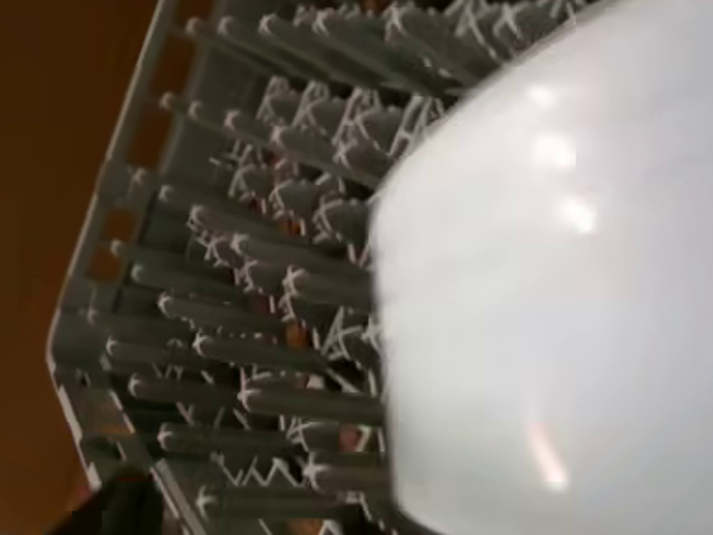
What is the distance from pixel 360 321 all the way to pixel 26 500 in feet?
1.732

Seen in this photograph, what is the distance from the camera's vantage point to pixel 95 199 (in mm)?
437

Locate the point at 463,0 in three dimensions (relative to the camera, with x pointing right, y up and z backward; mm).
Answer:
(53, 134, -313)

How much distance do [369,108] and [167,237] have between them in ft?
0.689

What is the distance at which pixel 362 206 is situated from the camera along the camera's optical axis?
331 mm

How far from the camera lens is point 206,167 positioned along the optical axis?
462 mm

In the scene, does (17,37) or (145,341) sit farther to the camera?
(17,37)

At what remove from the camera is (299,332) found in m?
0.373

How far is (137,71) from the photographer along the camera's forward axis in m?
0.424

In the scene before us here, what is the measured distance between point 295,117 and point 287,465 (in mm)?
228

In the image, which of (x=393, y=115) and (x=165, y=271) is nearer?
(x=393, y=115)

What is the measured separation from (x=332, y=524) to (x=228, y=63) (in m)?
0.331

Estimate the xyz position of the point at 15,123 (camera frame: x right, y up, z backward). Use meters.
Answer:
(-0.309, 0.132, -0.514)

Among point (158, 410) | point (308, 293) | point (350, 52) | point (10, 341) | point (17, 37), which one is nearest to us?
point (350, 52)

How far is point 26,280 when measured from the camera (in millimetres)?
555

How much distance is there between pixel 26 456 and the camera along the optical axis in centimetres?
60.3

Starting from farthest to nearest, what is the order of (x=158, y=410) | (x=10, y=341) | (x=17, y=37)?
(x=10, y=341), (x=17, y=37), (x=158, y=410)

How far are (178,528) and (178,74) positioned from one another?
1.041 ft

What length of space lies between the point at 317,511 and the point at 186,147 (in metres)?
0.292

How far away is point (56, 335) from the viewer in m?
0.444

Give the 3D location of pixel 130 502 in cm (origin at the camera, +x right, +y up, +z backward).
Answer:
(-3.0, -3.1, -7.6)

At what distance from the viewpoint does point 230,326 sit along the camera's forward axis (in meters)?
0.383

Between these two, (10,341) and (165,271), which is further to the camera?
(10,341)
